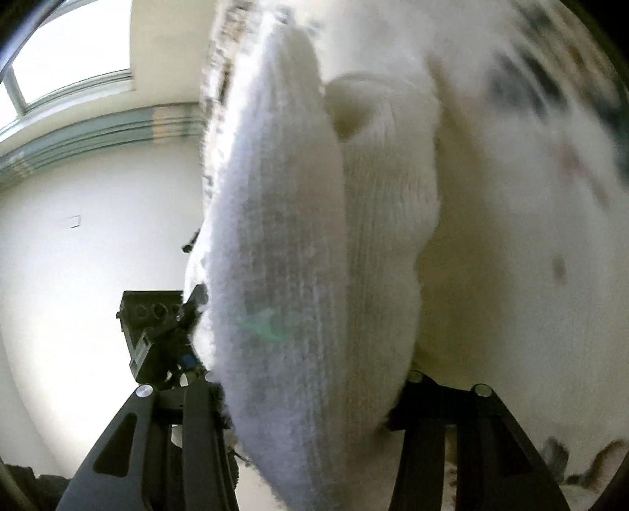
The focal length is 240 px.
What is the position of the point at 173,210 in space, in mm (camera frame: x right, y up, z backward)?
(-1107, 429, -1682)

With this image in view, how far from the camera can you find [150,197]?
5.152ft

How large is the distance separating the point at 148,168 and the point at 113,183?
0.34m

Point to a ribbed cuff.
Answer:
[389,157]

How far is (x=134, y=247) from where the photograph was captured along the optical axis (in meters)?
1.51

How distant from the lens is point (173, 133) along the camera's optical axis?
143.2 cm

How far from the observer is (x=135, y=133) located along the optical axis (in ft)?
4.03

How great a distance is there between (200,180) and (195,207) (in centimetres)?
24.0

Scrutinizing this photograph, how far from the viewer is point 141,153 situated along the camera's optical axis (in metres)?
1.50

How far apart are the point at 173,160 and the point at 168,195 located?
0.32 metres

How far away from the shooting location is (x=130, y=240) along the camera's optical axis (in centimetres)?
148.1

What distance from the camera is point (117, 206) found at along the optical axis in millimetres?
1408

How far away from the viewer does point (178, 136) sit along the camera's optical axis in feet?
4.96

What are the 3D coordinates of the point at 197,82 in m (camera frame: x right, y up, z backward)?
(-0.749, 1.194, -1.117)
